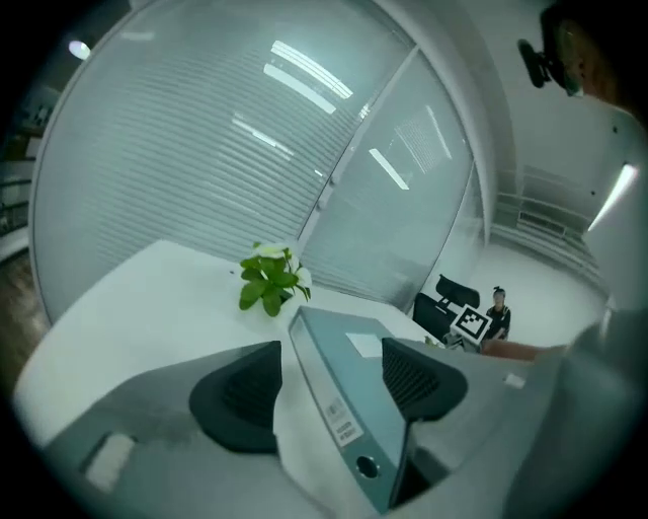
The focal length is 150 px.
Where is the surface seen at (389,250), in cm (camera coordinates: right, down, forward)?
(31.9, -6.0, 75.5)

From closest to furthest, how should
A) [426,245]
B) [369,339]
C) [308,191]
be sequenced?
[369,339] → [308,191] → [426,245]

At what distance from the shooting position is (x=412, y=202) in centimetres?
70.6

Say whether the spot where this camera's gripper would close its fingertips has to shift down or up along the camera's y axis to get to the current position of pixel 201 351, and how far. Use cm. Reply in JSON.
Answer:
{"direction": "down", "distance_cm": 5.4}

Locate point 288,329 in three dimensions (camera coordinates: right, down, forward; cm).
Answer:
(-7.4, 12.7, 27.0)

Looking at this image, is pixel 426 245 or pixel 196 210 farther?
pixel 426 245

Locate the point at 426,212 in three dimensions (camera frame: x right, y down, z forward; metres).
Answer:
(0.591, -0.299, 0.794)

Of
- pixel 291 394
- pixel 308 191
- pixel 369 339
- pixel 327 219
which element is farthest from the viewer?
pixel 327 219

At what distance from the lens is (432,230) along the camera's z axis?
0.896 metres

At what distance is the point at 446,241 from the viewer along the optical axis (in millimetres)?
1044

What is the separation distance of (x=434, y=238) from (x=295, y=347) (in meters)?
1.132

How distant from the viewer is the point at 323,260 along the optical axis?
59.0 cm

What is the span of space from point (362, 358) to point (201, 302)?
0.271 metres

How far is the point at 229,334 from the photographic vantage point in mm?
190

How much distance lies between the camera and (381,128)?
47.9cm

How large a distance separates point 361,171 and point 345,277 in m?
0.441

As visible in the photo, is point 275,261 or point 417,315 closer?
point 275,261

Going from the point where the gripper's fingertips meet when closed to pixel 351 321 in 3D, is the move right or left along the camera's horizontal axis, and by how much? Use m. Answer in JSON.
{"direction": "right", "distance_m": 0.041}

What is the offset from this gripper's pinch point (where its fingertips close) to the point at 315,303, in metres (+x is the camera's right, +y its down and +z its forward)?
(-0.044, 0.068, 0.332)

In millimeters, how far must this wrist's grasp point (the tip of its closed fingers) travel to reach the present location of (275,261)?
127

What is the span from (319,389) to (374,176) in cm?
66.6

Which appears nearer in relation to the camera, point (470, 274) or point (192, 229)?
point (192, 229)

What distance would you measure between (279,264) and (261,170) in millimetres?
343

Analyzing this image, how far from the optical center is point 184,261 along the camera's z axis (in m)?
0.275

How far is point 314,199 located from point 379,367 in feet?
1.574

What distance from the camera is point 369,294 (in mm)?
811

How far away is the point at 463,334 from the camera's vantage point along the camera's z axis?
0.671ft
